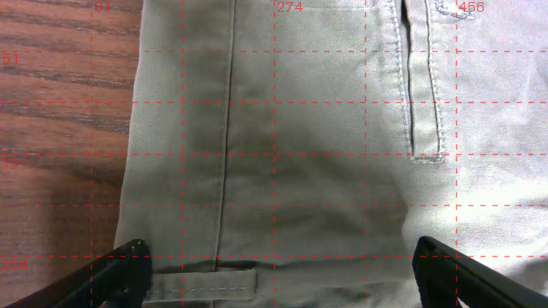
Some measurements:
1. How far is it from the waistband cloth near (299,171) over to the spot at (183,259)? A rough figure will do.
5 centimeters
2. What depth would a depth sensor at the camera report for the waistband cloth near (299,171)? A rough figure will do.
11 centimeters
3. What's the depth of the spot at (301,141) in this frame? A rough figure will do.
11 centimeters
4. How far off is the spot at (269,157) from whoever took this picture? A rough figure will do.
11 centimeters
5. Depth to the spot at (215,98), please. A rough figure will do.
11 centimeters
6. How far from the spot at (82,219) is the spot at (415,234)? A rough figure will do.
13 centimeters
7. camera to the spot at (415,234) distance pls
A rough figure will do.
12 centimeters
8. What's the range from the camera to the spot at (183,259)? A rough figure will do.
10 centimeters
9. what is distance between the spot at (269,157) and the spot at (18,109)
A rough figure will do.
9 centimeters
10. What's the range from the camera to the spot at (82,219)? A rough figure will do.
10 centimeters
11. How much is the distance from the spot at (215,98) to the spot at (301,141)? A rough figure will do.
4 centimeters
